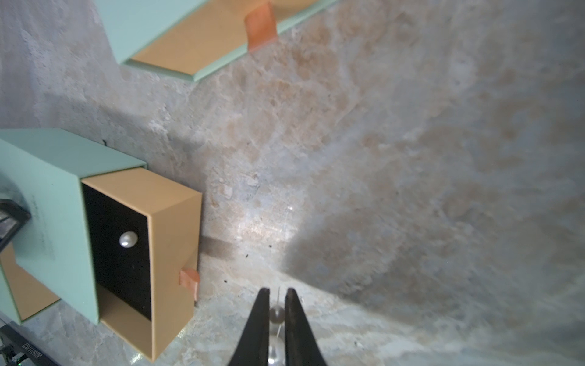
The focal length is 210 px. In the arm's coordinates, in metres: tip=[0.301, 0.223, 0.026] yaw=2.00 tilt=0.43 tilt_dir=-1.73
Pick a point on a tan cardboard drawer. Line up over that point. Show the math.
Tan cardboard drawer: pixel (135, 201)
Going straight down, the gripper lands at: (290, 281)
Gap right in the image ~ -0.062 m
Gap up in the image ~ 0.043 m
Image right, in the arm's axes = (cos(yaw), sin(yaw)) = (cos(2.00), sin(2.00)) = (-0.416, 0.909)
Image up, in the arm's axes = (-sin(yaw), cos(yaw)) = (-0.909, -0.416)
Move = gap right * image right + gap up * image up = -0.062 * (-0.416, 0.909) + 0.043 * (-0.909, -0.416) = (-0.013, -0.074) m
Goal = tip + move = (0.301, 0.223) + (-0.013, -0.074) = (0.288, 0.149) m
Distance to move = sqrt((-0.013)**2 + (-0.074)**2) = 0.075 m
Lined up to begin with (within 0.02 m)? 0.075 >= 0.02, so no
